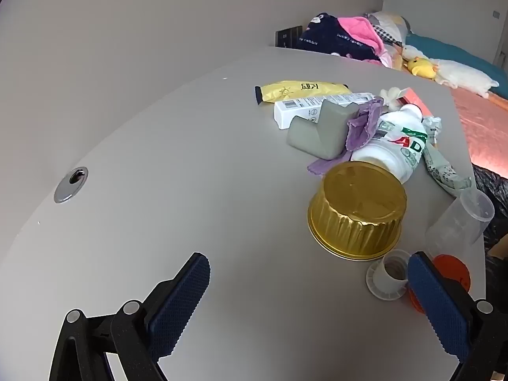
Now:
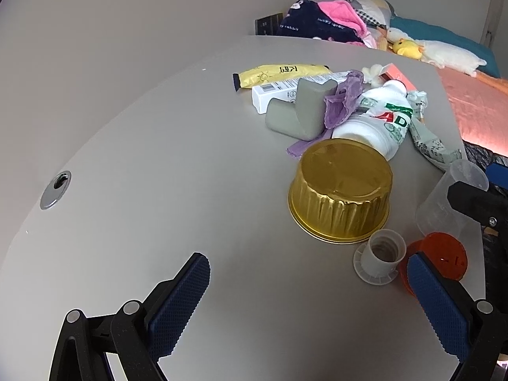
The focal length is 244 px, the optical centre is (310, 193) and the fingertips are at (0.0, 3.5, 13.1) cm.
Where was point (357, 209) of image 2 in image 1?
[374, 229]
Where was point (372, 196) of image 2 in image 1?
[387, 218]
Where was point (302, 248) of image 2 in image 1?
[318, 262]
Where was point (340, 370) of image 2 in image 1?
[346, 377]
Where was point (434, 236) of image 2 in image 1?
[441, 258]
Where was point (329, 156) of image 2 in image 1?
[349, 178]
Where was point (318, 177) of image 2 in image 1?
[339, 198]
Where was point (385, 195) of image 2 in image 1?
[399, 218]
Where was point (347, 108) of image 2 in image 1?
[368, 133]
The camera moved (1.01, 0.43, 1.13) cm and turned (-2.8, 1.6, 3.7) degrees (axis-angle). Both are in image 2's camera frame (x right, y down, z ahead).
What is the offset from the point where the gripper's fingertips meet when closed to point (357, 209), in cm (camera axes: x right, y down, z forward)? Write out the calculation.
Same point in image 1: (374, 229)
Lens distortion: too large to triangulate
Depth ≈ 15.0 cm
Right of the camera = (x − centre x) × depth / focal length = (357 − 310) × 15.0 / 244 = 2.9 cm
Down from the camera = (y − centre y) × depth / focal length = (209 − 193) × 15.0 / 244 = 1.0 cm
Offset = (right, down, depth) − fingertips = (2.9, 1.0, 15.0) − (0.0, 3.5, 13.1) = (2.9, -2.5, 1.9) cm
Between the fingers? no
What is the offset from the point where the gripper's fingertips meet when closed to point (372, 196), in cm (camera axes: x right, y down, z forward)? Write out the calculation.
Same point in image 1: (387, 218)
Lens distortion: small
Without the rotation = (387, 218) rotated by (2.8, -1.6, -3.7) degrees = (380, 201)
Shift in x = 380 − 372 = 8 px, too small to triangulate
Depth ≈ 15.1 cm
Right of the camera = (x − centre x) × depth / focal length = (372 − 310) × 15.1 / 244 = 3.8 cm
Down from the camera = (y − centre y) × depth / focal length = (196 − 193) × 15.1 / 244 = 0.2 cm
Offset = (right, down, depth) − fingertips = (3.8, 0.2, 15.1) − (0.0, 3.5, 13.1) = (3.8, -3.3, 2.0) cm
Between the fingers? no
